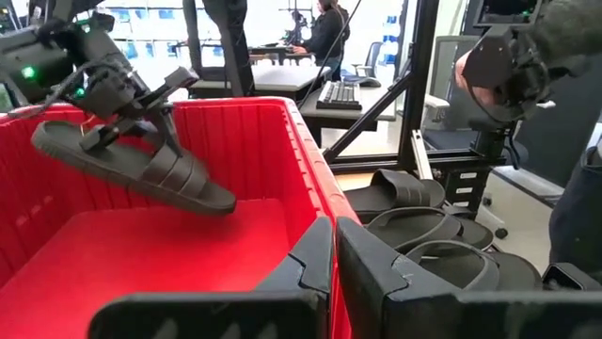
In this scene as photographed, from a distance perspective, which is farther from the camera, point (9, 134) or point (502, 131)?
point (502, 131)

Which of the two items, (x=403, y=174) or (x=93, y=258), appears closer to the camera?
(x=93, y=258)

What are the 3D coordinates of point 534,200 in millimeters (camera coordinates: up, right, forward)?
(-205, 1712, 2228)

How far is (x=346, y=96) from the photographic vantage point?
1110 millimetres

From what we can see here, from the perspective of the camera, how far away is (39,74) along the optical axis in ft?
1.152

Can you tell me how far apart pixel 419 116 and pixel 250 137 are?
0.398 meters

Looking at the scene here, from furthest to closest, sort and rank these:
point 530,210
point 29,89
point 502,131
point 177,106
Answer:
point 530,210 > point 502,131 > point 177,106 > point 29,89

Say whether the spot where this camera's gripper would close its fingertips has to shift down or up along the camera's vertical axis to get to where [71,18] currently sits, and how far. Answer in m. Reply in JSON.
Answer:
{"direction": "up", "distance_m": 0.200}

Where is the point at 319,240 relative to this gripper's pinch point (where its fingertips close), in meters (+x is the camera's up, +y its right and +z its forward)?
(0.000, -0.006, -0.026)

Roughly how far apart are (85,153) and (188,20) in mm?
891

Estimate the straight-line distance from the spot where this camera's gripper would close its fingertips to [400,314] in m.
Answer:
0.057

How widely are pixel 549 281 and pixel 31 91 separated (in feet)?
2.203

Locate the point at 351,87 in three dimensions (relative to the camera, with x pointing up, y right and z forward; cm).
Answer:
(35.9, 20.2, 128.3)

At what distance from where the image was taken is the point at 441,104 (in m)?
1.630

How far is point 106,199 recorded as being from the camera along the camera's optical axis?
55.2cm

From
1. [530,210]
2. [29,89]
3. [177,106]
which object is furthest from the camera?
[530,210]

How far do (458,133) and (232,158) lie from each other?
71.54 inches

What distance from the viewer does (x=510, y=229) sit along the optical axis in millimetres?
1878

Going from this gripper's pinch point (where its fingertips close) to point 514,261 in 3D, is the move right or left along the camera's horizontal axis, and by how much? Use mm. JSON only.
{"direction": "right", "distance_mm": 272}

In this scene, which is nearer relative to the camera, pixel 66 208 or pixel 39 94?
pixel 39 94

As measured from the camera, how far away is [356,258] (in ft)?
0.252

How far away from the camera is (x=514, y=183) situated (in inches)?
97.87

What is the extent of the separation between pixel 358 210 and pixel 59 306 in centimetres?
45.0

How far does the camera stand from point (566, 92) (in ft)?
7.354

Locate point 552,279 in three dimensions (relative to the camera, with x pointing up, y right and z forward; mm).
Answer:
(-135, 316, 382)

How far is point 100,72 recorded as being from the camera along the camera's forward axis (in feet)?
1.191

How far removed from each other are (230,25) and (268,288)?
1.942ft
